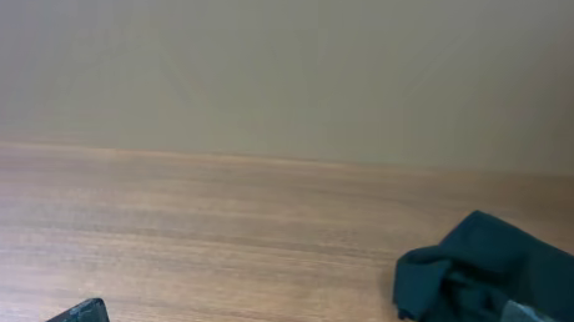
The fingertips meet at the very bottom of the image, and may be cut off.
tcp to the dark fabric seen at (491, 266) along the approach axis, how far approximately 200 mm
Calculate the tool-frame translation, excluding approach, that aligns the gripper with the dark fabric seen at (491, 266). right 144 mm; down 138 mm
